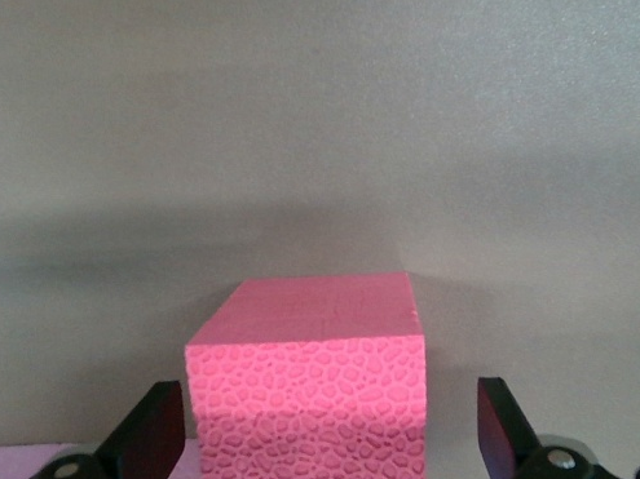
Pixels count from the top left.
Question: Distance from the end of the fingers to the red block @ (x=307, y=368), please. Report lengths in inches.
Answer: ~1.9 in

